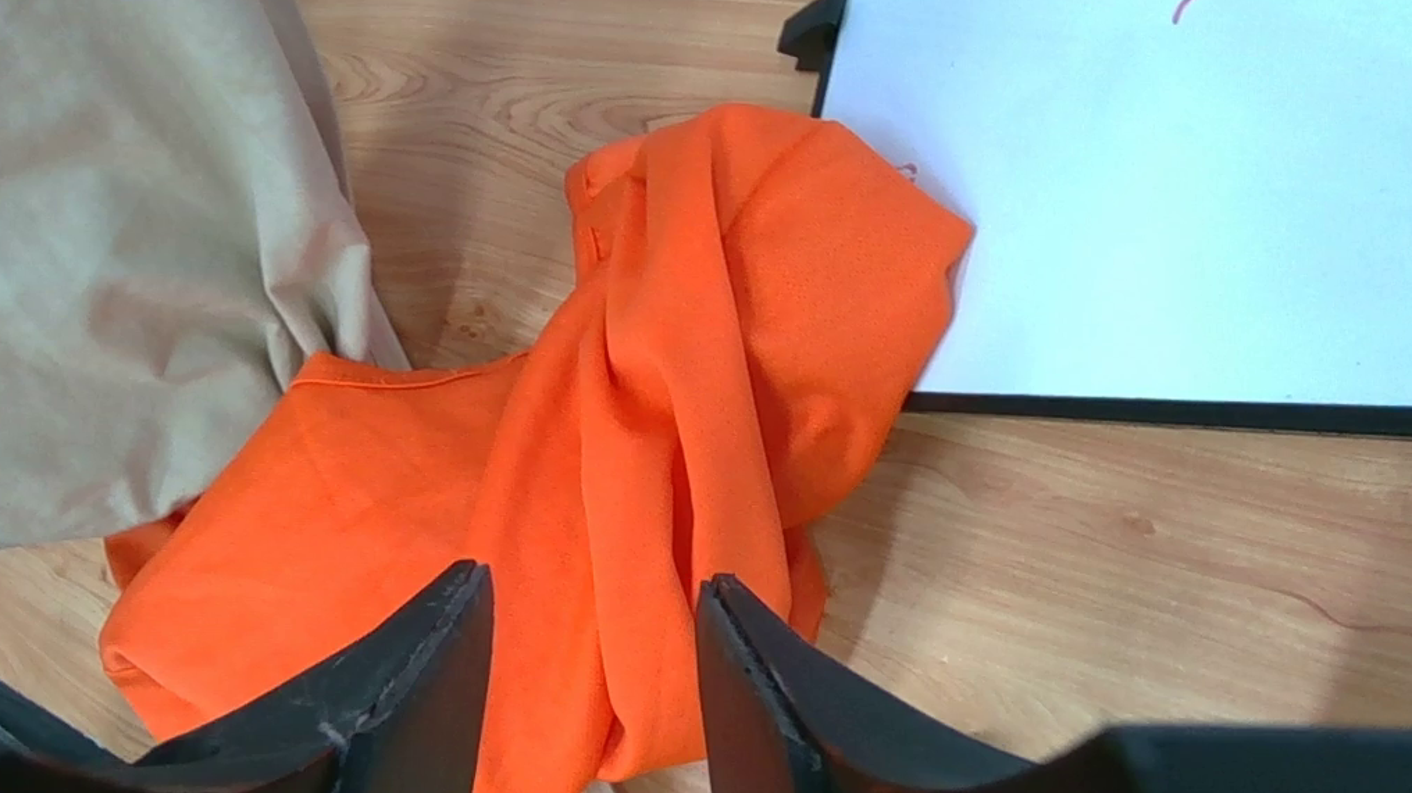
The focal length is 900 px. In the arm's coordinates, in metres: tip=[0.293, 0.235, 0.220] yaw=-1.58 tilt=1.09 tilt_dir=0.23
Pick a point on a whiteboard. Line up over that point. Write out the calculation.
Whiteboard: pixel (1209, 161)
Where the gripper would land: (825, 608)
Gap right in the image ≈ 0.113 m
Gap up in the image ≈ 0.096 m
Image right, in the arm's axes = (cos(yaw), sin(yaw)) = (cos(-1.58), sin(-1.58)) = (-0.009, -1.000)
Image up, in the arm's axes = (-sin(yaw), cos(yaw)) = (1.000, -0.009)
Move = gap right × image right + gap up × image up = 0.113 × (-0.009, -1.000) + 0.096 × (1.000, -0.009) = (0.095, -0.114) m
Target = tip + move = (0.293, 0.235) + (0.095, -0.114) = (0.388, 0.121) m
Distance to move = √(0.095² + (-0.114)²) = 0.148 m
Already lined up (within 0.02 m)? 0.148 ≥ 0.02, so no
